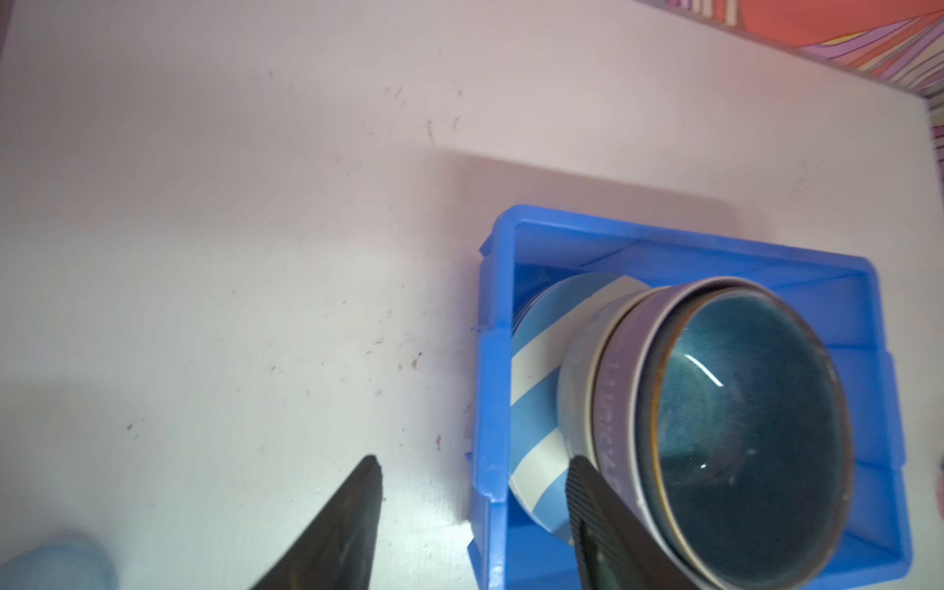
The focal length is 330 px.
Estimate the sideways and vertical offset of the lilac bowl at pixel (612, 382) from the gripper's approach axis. 7.3cm to the right and 2.9cm down
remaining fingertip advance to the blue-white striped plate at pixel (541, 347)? 15.0cm
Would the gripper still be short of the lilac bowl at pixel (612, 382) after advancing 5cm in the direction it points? Yes
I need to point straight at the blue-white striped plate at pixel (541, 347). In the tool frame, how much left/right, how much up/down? 5.5cm to the right and 6.6cm down
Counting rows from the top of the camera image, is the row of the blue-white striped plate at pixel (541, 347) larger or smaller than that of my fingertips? Smaller
